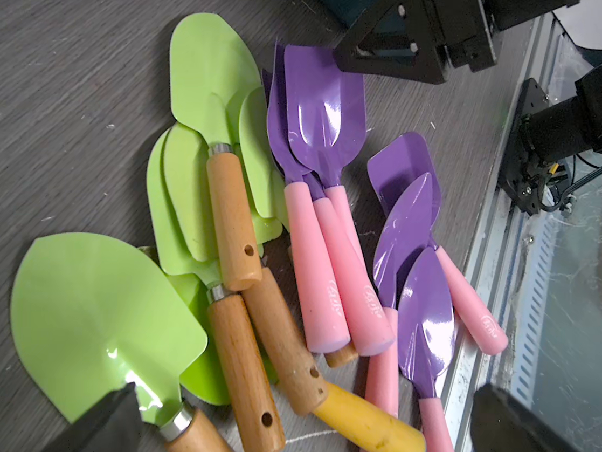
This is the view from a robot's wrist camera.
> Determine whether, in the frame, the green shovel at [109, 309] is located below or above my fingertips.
above
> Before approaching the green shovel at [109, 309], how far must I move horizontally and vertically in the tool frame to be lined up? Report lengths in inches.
3.7in left; 1.4in down
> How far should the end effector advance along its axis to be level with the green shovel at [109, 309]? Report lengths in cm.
roughly 7.6cm
